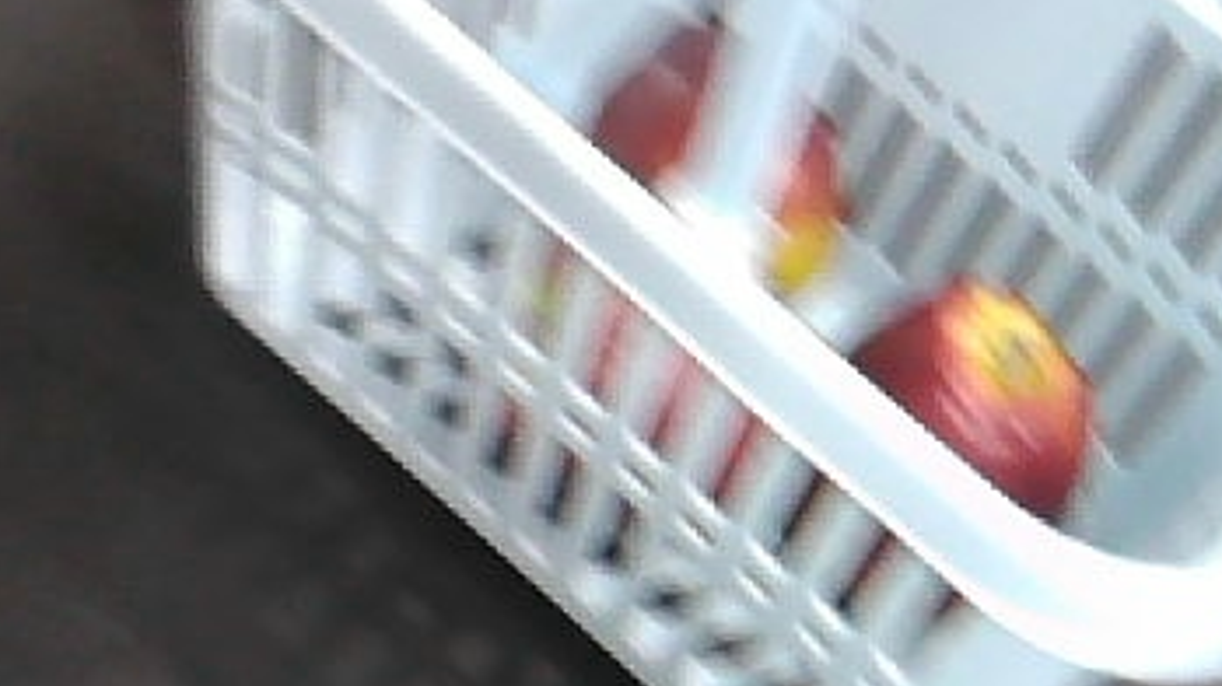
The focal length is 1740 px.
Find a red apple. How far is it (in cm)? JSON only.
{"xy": [975, 365], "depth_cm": 40.0}
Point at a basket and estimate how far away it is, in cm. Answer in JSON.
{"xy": [1097, 103], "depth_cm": 44.2}
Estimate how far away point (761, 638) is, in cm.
35.2
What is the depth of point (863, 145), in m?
0.484
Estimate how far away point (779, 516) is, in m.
0.330
